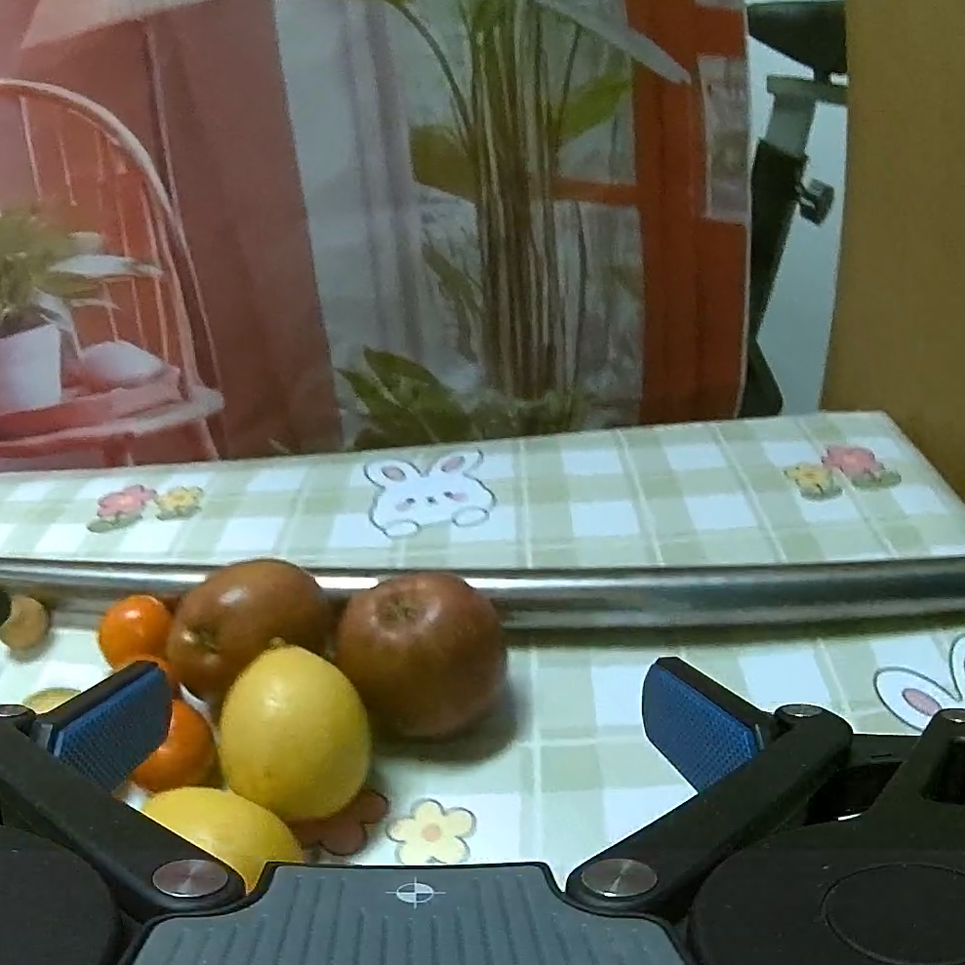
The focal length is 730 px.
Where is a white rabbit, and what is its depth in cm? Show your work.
Position in the image: (442, 496)
Edge pixels: (373, 500), (487, 486)
Span in pixels = sqrt((487 - 373)**2 + (500 - 486)**2) = 115 px
Real span ~ 6.8 cm
Distance = focal length * real span / span in pixels = 730 * 6.8 / 115 = 43.2 cm
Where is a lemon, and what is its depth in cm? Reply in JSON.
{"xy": [291, 725], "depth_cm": 23.3}
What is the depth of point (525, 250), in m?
0.597
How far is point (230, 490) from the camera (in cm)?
46.1
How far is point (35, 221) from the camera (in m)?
0.575
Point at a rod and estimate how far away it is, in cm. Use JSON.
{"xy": [724, 597], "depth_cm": 29.5}
